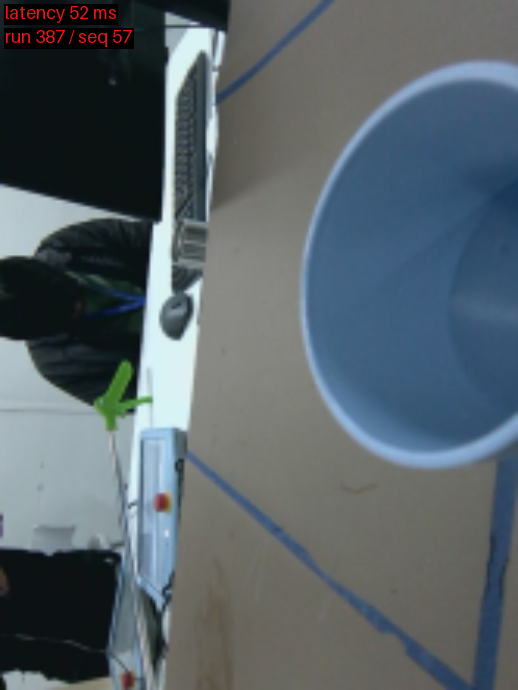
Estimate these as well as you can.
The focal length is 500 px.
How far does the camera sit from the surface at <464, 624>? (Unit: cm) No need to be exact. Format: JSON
{"answer_cm": 22}
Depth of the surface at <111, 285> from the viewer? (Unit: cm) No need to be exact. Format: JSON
{"answer_cm": 137}
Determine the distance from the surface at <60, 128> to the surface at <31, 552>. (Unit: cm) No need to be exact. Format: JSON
{"answer_cm": 142}
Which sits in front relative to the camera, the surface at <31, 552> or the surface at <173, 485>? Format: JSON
{"answer": "surface at <173, 485>"}
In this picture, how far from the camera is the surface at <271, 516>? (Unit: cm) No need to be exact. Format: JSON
{"answer_cm": 39}
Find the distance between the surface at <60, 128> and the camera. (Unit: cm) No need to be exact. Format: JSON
{"answer_cm": 57}
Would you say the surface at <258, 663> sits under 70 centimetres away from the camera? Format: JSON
{"answer": true}
